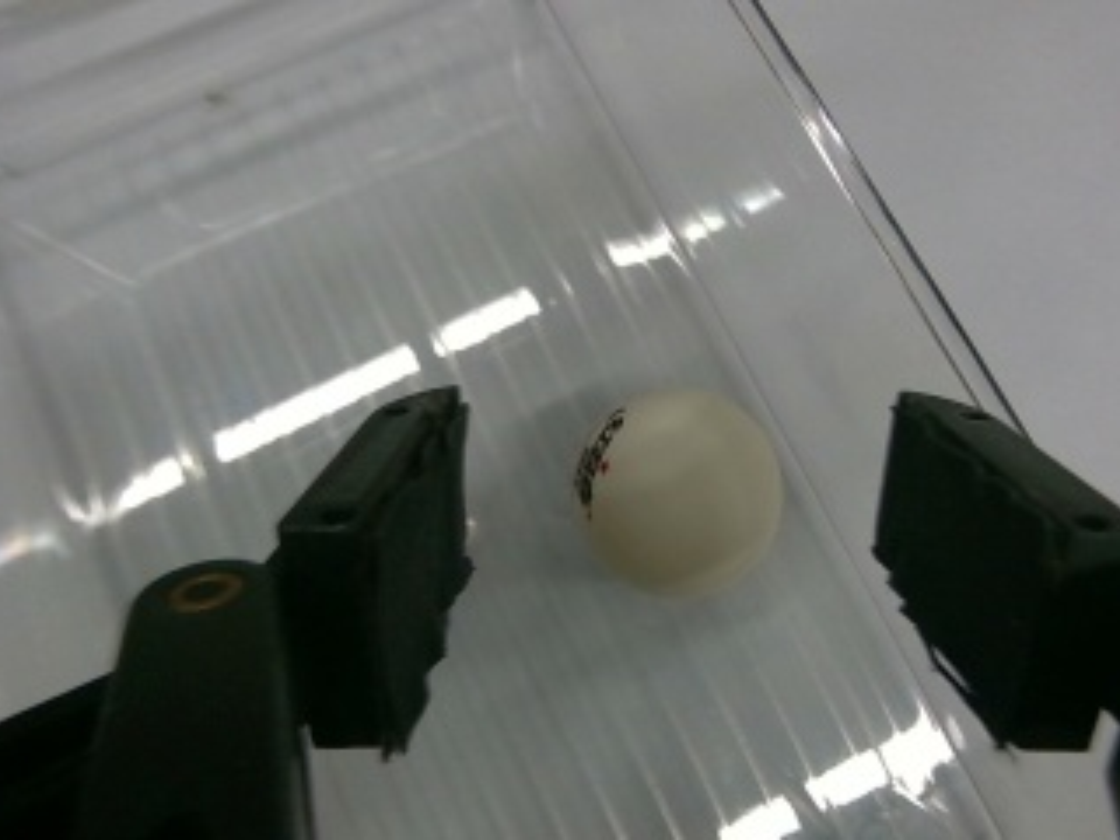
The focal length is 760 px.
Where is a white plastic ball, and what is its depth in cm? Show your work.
Position in the image: (677, 488)
Edges: (654, 393), (707, 588)
Size in the image = sqrt((707 - 654)**2 + (588 - 393)**2) = 202 px
Real size ~ 4.2 cm
Distance from the camera = focal length * real size / size in the image = 760 * 4.2 / 202 = 15.8 cm
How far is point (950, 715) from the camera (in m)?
0.164
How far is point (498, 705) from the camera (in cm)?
16.3
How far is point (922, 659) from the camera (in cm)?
16.6
